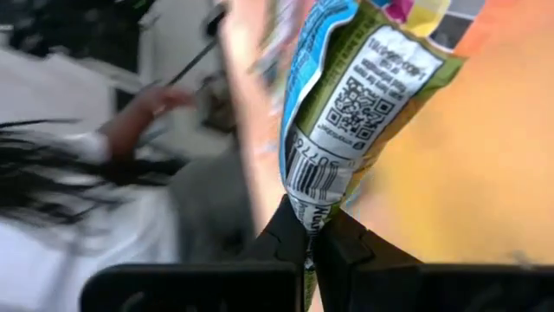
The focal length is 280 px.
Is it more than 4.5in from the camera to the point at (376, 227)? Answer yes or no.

Yes.

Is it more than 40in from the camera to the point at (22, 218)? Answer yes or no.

No.

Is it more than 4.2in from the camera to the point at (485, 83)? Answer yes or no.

Yes.

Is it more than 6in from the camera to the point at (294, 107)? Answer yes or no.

No.

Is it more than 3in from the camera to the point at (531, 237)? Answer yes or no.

Yes.

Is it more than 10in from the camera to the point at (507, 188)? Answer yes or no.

No.

